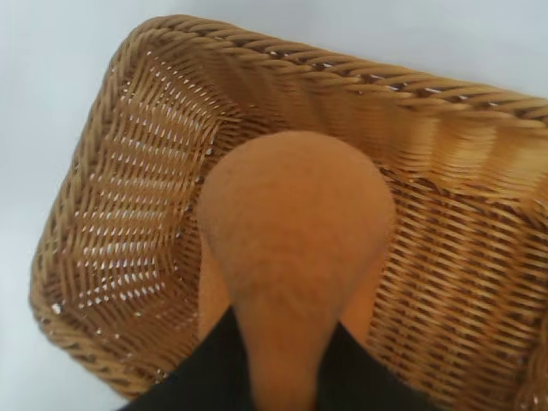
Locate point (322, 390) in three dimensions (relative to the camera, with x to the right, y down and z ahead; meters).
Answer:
(0.007, 0.031, 0.069)

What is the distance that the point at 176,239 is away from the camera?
305 mm

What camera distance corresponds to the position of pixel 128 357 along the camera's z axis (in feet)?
0.748

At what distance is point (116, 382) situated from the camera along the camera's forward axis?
21.9cm

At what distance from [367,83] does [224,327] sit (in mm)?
137

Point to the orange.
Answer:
[295, 232]

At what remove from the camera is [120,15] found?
1.176ft

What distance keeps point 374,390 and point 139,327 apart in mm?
212

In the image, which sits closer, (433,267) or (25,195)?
(433,267)

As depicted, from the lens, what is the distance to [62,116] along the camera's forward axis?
1.196 feet

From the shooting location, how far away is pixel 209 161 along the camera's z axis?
0.992ft

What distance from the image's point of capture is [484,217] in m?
0.236

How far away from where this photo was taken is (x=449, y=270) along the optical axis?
0.240 metres

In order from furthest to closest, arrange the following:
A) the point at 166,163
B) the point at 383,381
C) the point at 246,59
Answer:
the point at 166,163 → the point at 246,59 → the point at 383,381

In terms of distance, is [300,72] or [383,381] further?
[300,72]

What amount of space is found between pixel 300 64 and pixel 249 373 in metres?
0.162

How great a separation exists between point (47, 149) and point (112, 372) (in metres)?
0.221

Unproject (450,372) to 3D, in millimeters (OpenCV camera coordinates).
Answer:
(92, 93, 234)
